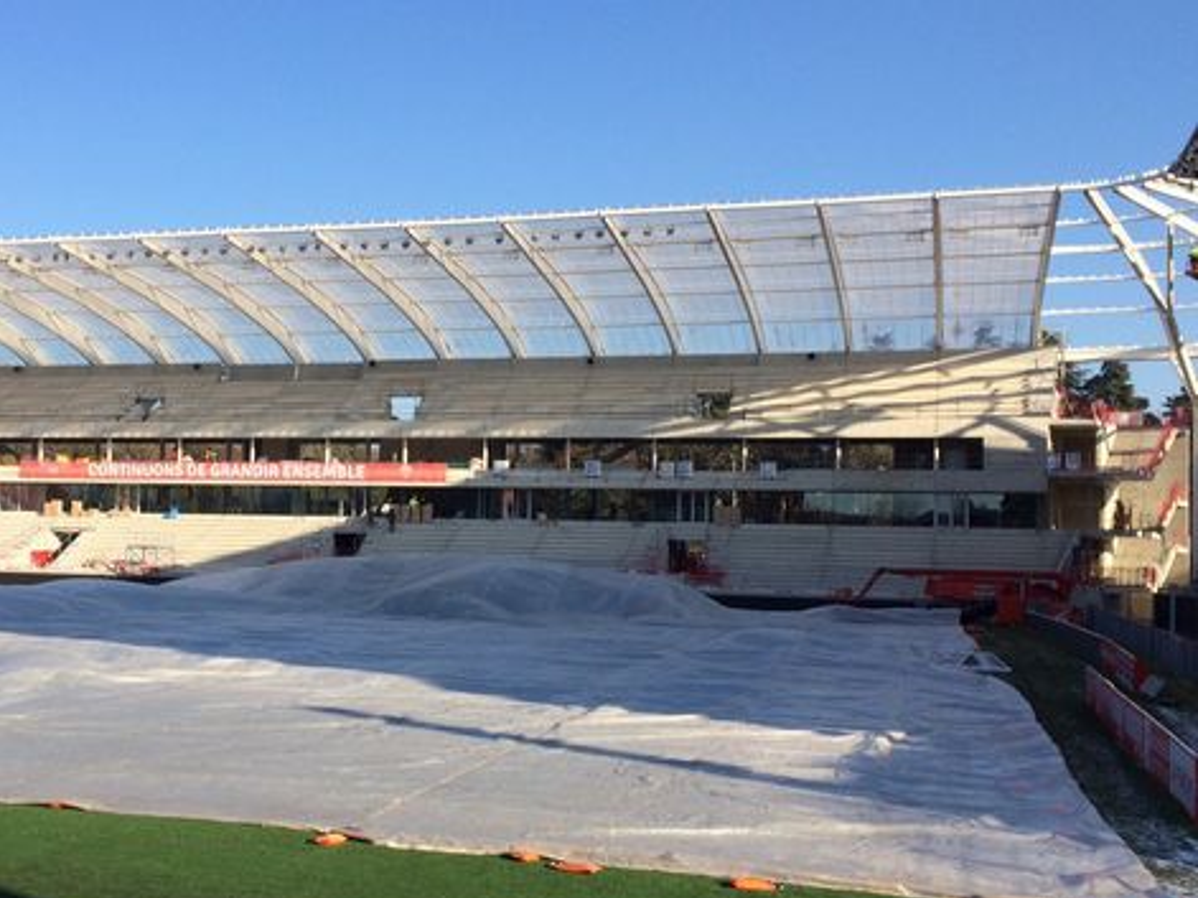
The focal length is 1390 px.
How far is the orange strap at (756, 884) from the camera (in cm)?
807.8
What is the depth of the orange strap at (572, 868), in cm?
834.4
